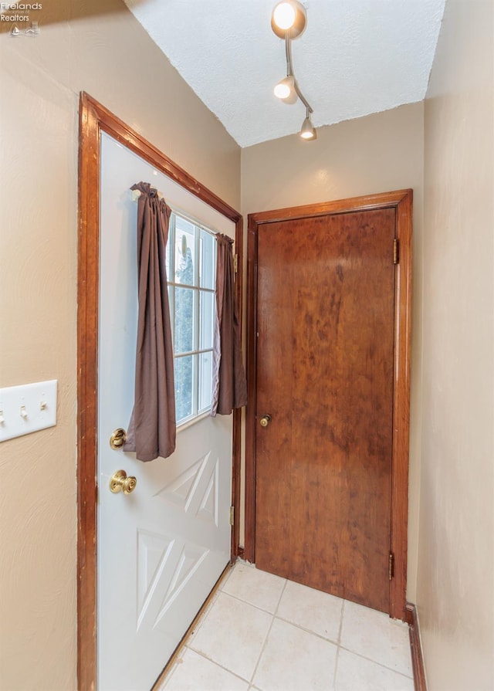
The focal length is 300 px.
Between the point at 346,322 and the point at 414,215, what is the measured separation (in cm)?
59

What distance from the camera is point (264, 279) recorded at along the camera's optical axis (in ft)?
5.68

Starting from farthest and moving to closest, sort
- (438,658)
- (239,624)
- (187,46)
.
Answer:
(239,624)
(187,46)
(438,658)

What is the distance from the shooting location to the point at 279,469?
1732 millimetres

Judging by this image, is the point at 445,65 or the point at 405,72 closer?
the point at 445,65

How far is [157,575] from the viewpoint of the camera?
3.87 feet

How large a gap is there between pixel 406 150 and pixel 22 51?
59.8 inches

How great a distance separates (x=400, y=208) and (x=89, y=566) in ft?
6.11

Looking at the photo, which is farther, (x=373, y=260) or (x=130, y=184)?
(x=373, y=260)

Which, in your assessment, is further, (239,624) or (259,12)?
(239,624)

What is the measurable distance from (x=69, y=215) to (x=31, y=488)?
2.36 feet

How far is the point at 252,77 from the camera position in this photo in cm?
129

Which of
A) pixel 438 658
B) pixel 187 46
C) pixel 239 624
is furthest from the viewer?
pixel 239 624

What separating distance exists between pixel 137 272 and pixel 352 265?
3.48ft

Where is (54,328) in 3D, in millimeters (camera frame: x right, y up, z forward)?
(-510, 45, 791)

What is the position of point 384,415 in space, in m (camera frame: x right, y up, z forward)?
(0.69, -0.35, 1.50)

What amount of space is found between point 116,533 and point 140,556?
175mm

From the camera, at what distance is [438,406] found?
1.04 metres

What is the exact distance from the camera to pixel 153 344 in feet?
3.34

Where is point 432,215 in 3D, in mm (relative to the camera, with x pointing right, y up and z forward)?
(742, 521, 1194)

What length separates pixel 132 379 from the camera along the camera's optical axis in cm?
104

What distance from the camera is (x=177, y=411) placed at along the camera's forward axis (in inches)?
51.1

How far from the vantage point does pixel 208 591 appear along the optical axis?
1545 millimetres
